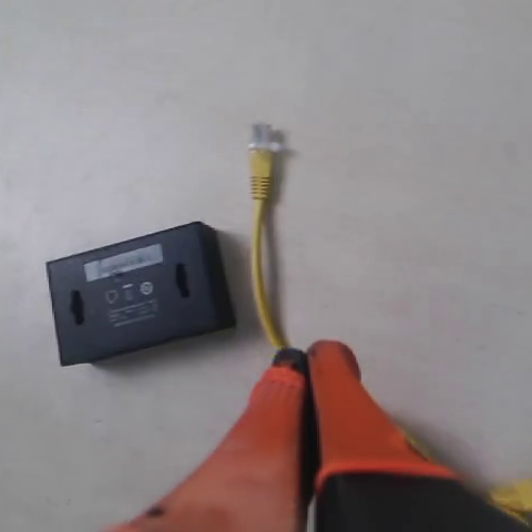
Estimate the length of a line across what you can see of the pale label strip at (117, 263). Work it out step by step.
Actual span ~ 4.1 cm
Edges: (84, 273), (162, 252)
Apparent span = sqrt((162 - 84)**2 + (273 - 252)**2) = 81 px
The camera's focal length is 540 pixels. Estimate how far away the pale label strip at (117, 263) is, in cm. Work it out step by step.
Depth = focal length * actual span / apparent span = 540 * 4.1 / 81 = 27.3 cm
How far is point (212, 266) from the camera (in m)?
0.265
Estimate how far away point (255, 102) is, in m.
0.298
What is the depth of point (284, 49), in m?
0.301
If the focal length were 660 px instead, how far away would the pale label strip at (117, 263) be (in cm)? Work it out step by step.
Depth = focal length * actual span / apparent span = 660 * 4.1 / 81 = 33.4 cm
